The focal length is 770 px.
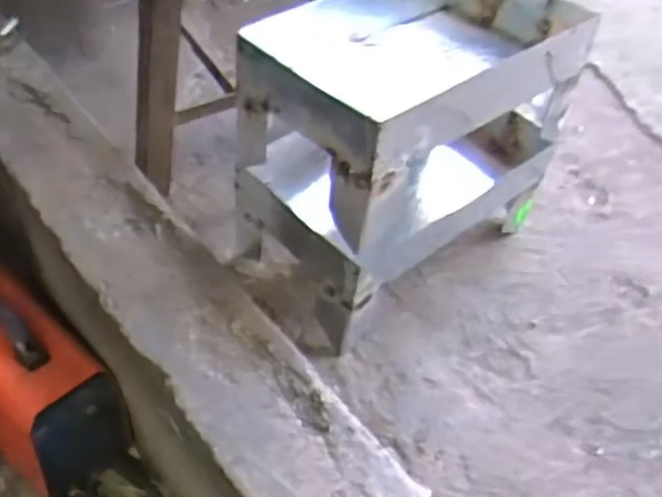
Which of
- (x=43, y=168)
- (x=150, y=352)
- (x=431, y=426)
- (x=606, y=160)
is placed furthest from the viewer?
(x=606, y=160)

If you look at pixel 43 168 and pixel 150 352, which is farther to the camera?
pixel 43 168

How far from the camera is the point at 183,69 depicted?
1.30m

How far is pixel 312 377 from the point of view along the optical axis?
807 millimetres

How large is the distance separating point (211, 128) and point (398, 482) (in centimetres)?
70.4

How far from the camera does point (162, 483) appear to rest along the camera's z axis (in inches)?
42.11

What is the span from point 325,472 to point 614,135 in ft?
2.81

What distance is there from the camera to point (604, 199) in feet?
3.94

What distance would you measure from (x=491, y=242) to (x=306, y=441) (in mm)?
473

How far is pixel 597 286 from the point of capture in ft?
3.56

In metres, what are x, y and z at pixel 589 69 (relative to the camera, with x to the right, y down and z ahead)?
(0.457, -0.316, 1.422)

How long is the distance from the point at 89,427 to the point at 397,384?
409 millimetres

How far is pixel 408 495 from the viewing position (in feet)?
2.38

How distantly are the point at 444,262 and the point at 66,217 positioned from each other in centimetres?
50.5

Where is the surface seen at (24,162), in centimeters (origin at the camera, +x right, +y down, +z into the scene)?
(-40.8, -11.4, 99.8)

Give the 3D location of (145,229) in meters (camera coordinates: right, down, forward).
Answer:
(-0.235, -0.024, 0.959)

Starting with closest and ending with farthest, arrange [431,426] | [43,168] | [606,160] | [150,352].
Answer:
[150,352] → [431,426] → [43,168] → [606,160]

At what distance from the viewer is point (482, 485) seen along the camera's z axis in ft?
2.82

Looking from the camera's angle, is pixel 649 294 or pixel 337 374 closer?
pixel 337 374

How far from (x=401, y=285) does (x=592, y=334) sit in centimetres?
25.2

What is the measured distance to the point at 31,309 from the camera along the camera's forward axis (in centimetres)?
101.1

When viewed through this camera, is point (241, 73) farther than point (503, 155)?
No

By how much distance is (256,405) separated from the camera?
2.561 feet
